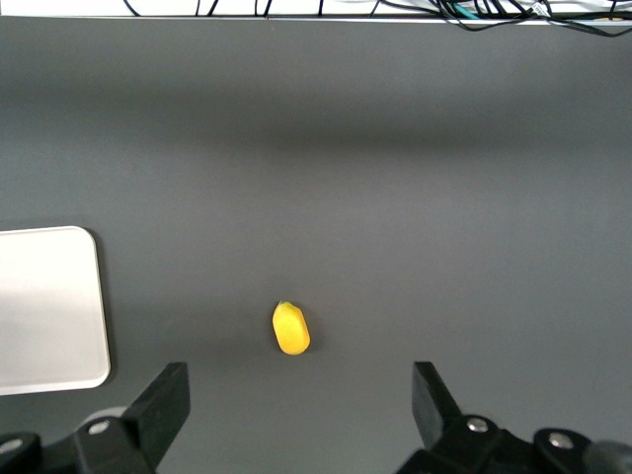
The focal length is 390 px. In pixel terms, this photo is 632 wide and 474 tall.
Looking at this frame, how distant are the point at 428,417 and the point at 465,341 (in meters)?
0.543

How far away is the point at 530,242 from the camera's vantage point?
60.2cm

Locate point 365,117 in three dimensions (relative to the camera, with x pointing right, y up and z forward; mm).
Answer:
(65, 175, 585)

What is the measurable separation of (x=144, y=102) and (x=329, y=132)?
10.94 inches

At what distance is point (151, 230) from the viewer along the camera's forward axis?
0.602m

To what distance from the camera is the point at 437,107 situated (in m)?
0.584

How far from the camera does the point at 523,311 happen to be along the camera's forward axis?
61.3 centimetres

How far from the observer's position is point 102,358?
62.2 cm

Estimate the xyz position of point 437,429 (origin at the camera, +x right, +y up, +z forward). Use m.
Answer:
(0.033, -0.055, 0.111)

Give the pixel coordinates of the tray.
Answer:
[48, 307]

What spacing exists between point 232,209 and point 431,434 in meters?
0.515

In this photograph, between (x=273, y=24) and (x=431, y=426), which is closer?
(x=431, y=426)

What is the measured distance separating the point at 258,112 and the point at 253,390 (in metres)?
0.436

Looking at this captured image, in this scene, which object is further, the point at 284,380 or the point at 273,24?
the point at 284,380

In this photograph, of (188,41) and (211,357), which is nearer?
(188,41)

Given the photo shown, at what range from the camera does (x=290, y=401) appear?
0.631 meters

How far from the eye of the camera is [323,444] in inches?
25.24

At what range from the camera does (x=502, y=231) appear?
60.0 cm
